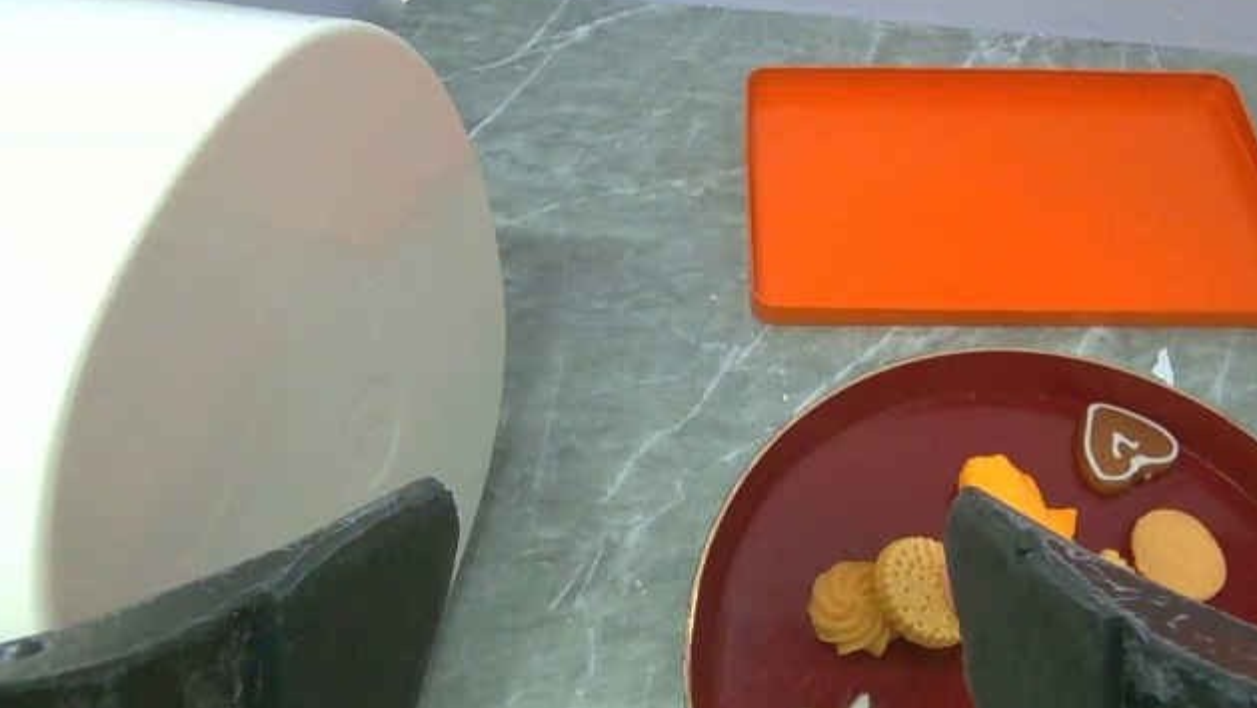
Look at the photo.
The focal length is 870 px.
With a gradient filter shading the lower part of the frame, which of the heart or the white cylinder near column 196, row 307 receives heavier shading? The heart.
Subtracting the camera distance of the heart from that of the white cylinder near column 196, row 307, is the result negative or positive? Negative.
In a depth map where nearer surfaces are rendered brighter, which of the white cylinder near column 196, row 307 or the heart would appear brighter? The white cylinder.
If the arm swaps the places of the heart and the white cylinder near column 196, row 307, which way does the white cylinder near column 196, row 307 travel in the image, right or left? Right.
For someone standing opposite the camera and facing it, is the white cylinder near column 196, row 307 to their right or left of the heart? Right.
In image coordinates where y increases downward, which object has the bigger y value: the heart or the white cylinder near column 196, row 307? The heart.
